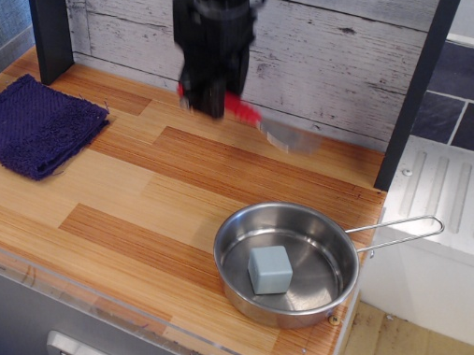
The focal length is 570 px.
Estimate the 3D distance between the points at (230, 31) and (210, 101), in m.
0.061
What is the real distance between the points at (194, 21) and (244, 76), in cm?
8.1
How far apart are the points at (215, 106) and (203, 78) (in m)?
0.028
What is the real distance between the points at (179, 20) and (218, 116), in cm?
8.8
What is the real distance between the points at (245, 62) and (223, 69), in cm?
2.1
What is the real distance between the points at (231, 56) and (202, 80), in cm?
2.9
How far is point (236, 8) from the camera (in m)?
0.405
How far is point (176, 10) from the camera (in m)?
0.432
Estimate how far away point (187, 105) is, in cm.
44.5
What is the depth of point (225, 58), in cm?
44.2
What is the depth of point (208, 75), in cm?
44.7
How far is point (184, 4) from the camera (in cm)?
42.1
